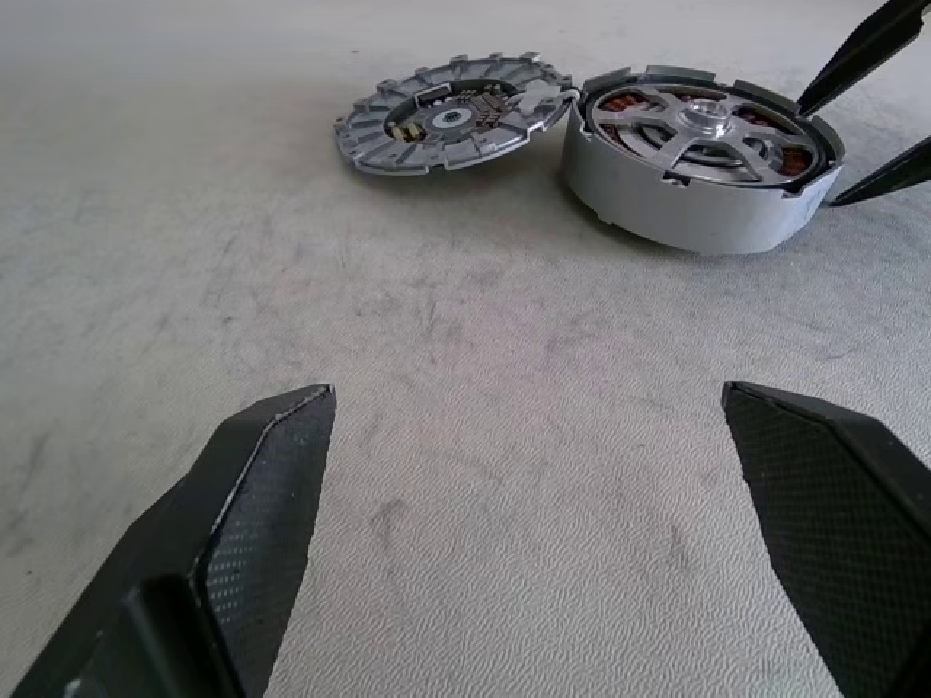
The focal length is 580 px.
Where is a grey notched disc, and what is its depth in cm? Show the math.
Location: (457, 115)
Endpoints: (341, 151), (569, 75)
Apparent span = sqrt((569 - 341)**2 + (151 - 75)**2) = 240 px
Physical span ~ 9.1 cm
Distance = focal length * physical span / apparent span = 580 * 9.1 / 240 = 22.0 cm
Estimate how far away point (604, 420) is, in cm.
14.1
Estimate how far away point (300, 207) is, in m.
0.20
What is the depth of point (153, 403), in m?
0.14
